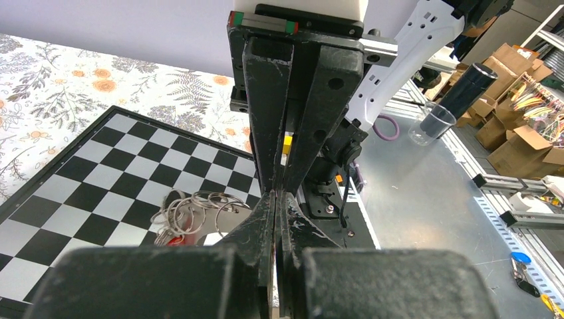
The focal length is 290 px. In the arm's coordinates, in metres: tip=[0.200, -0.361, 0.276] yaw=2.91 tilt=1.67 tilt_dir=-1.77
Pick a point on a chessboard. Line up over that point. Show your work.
Chessboard: pixel (85, 205)
Spot straight below the gripper: below the image
Offset right in the image: about -0.185 m
Offset up in the image: about 0.124 m
Image right, in the arm's axes = (cos(yaw), sin(yaw)) = (cos(2.91), sin(2.91)) = (-0.973, 0.230)
Image up, in the arm's axes = (-sin(yaw), cos(yaw)) = (-0.230, -0.973)
Move = offset right * image right + offset up * image up = -0.185 * (-0.973, 0.230) + 0.124 * (-0.230, -0.973) = (0.151, -0.163) m
Target = tip + move = (0.200, -0.361) + (0.151, -0.163) = (0.351, -0.524) m
Distance to move = sqrt(0.151^2 + (-0.163)^2) = 0.222 m
Already lined up (within 0.02 m)? 0.222 >= 0.02, so no
